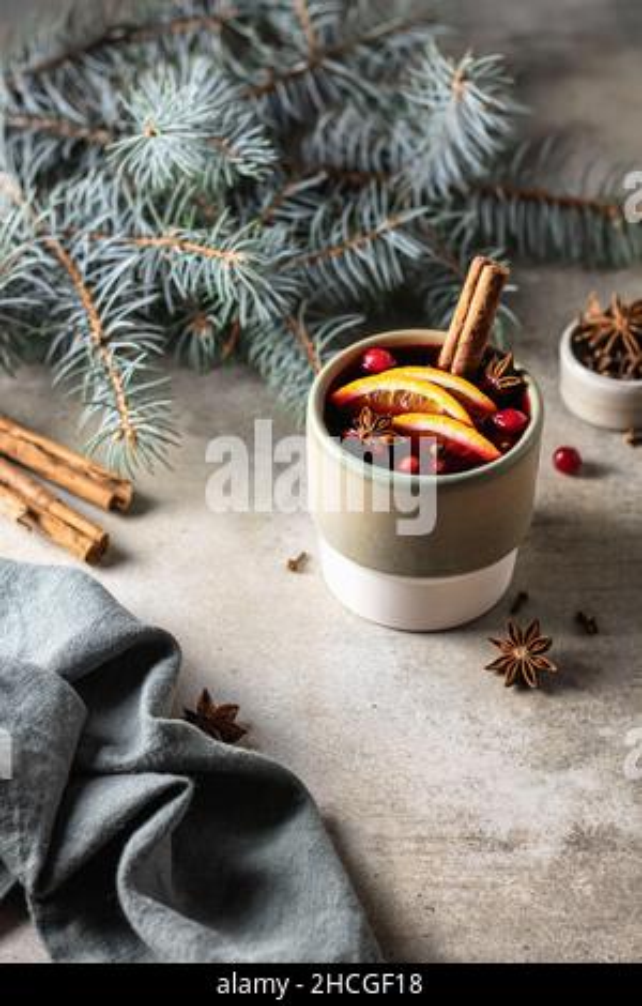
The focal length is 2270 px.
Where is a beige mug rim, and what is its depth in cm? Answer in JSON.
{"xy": [396, 474], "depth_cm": 81.4}
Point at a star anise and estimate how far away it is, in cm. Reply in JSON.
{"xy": [523, 653], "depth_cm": 85.0}
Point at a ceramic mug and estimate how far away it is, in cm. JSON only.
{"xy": [388, 506], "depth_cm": 82.0}
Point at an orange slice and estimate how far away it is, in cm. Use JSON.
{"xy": [399, 397], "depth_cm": 83.9}
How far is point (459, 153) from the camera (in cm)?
103.3
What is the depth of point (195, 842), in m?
0.79
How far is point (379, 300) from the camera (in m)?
1.00
